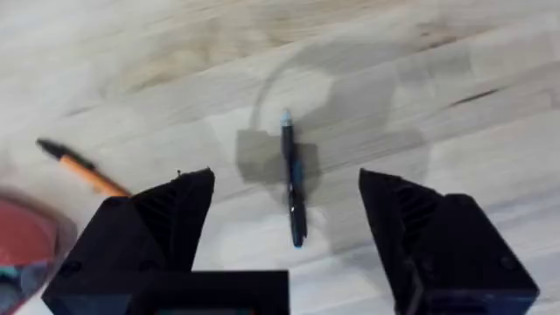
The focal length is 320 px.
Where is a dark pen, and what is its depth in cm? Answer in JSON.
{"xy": [294, 167], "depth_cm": 32.7}
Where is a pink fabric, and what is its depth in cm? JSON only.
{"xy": [28, 230], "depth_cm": 33.0}
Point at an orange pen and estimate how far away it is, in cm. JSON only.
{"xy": [71, 160], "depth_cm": 33.9}
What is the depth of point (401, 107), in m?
0.319
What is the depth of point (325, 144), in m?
0.328
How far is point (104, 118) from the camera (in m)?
0.339
